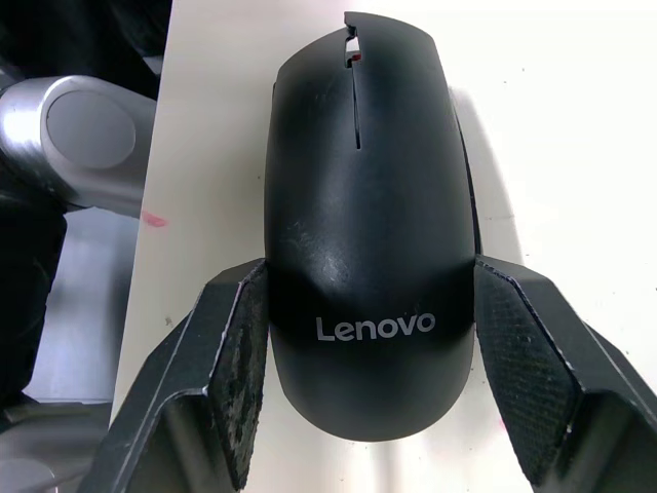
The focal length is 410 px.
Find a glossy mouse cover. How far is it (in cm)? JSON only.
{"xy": [371, 225], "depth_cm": 8.9}
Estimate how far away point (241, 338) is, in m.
0.071
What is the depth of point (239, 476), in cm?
6.7
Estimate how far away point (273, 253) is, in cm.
9.8
